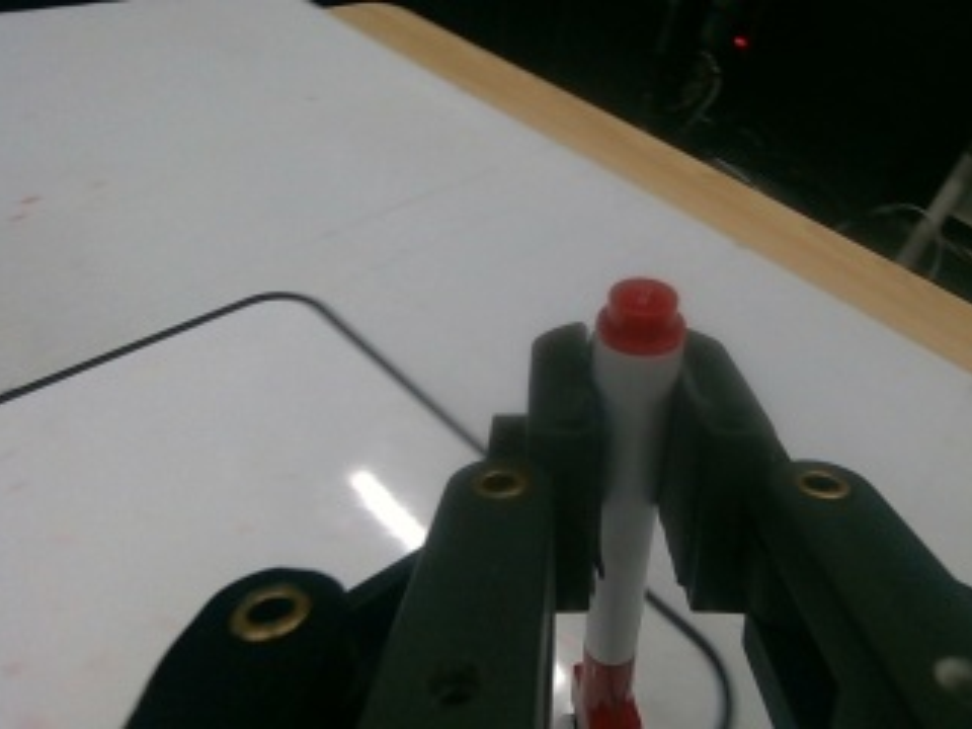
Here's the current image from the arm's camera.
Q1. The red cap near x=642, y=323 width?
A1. about 1.1 centimetres

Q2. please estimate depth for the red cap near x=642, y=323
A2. about 8.6 centimetres

